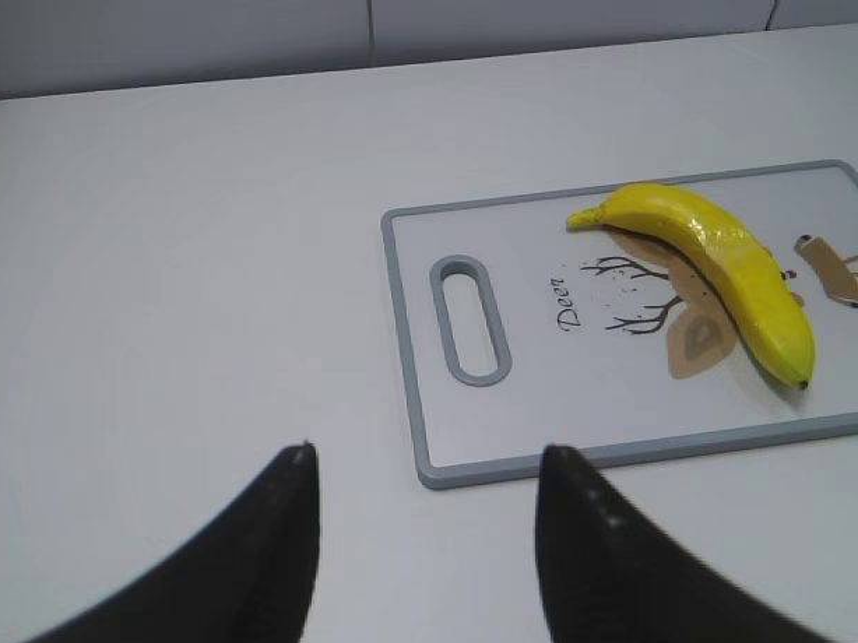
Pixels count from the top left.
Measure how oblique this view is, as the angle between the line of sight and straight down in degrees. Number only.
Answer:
40
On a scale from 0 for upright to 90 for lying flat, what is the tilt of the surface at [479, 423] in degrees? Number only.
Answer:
90
